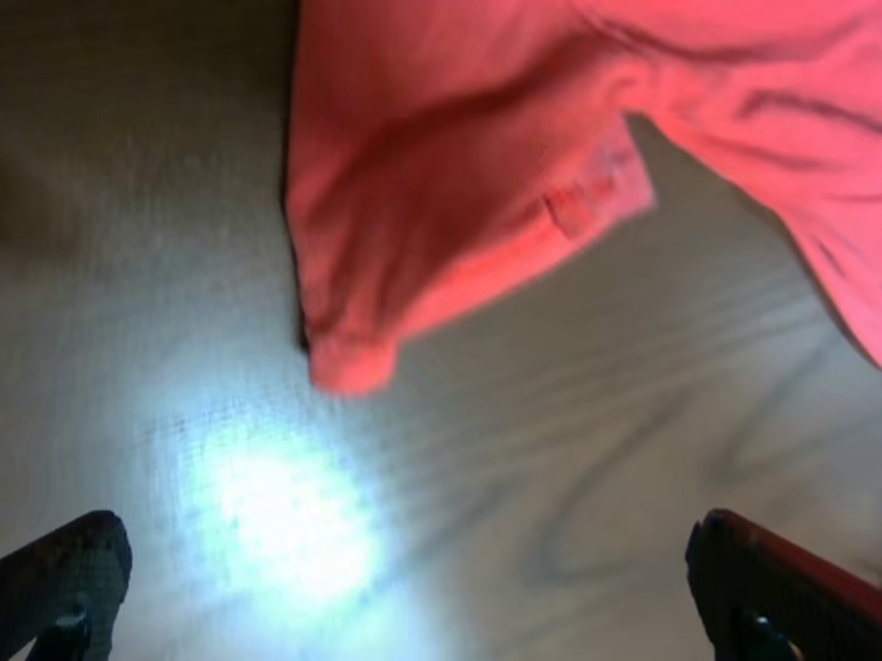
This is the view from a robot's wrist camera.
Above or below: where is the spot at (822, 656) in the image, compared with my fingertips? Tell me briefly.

The spot at (822, 656) appears below the fingertips in the image.

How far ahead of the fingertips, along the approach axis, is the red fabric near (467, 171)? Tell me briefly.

Roughly 8.0 centimetres ahead of the tips.

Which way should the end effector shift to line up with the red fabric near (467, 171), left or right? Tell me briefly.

For the red fabric near (467, 171), it's right.

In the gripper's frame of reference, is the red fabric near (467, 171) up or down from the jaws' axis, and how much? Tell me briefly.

4.3 centimetres up.

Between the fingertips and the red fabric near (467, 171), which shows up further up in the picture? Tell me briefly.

The red fabric near (467, 171) is further up in the picture.

